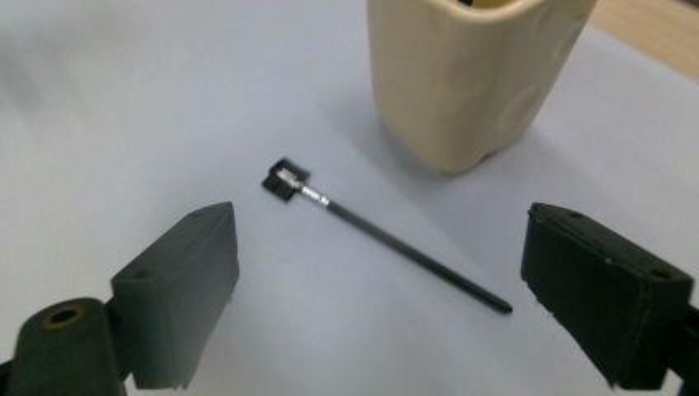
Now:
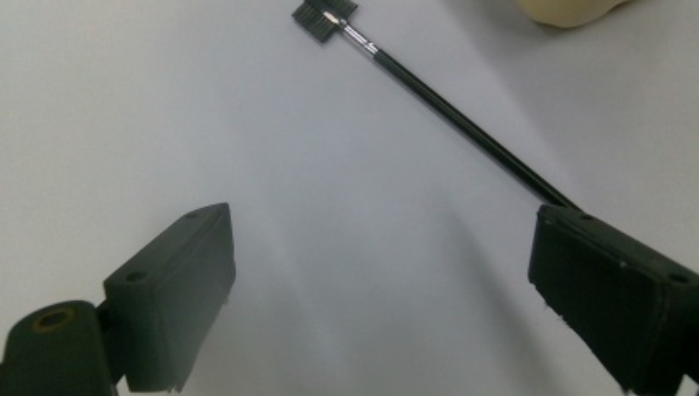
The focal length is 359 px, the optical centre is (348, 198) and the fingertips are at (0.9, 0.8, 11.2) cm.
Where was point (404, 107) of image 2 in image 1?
[355, 241]
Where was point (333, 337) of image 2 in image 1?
out of view
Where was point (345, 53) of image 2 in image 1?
[304, 207]
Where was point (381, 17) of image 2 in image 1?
[329, 178]
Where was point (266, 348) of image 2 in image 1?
out of view
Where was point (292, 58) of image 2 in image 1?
[263, 215]
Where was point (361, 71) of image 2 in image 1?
[318, 219]
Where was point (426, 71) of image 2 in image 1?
[367, 213]
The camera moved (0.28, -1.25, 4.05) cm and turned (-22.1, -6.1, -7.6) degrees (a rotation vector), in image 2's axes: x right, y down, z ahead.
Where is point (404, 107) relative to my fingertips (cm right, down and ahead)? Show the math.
In image 1: (355, 241)
Lens distortion: small
Without the rotation = (355, 241) rotated by (22.1, 6.1, 7.6) degrees = (398, 103)
Parallax in x = 398 - 404 = -6 px, too small to triangulate
Estimated depth ≈ 16.3 cm
Right of the camera = (x - centre x) · depth / focal length = (404 - 348) · 16.3 / 359 = 2.5 cm
Down from the camera = (y - centre y) · depth / focal length = (107 - 198) · 16.3 / 359 = -4.1 cm
From the fingertips = (right, down, depth) - fingertips = (2.5, -4.1, 16.3) - (0.9, 0.8, 11.2) = (1.6, -4.9, 5.1) cm
Between the fingers? no
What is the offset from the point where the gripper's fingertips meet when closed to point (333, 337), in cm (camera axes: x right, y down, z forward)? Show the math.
In image 1: out of view, so can't triangulate
Estimated depth ≈ 15.5 cm
Right of the camera = (x - centre x) · depth / focal length = (333 - 348) · 15.5 / 359 = -0.6 cm
Down from the camera = (y - centre y) · depth / focal length = (337 - 198) · 15.5 / 359 = 6.0 cm
From the fingertips = (right, down, depth) - fingertips = (-0.6, 6.0, 15.5) - (0.9, 0.8, 11.2) = (-1.5, 5.2, 4.3) cm
Between the fingers? no
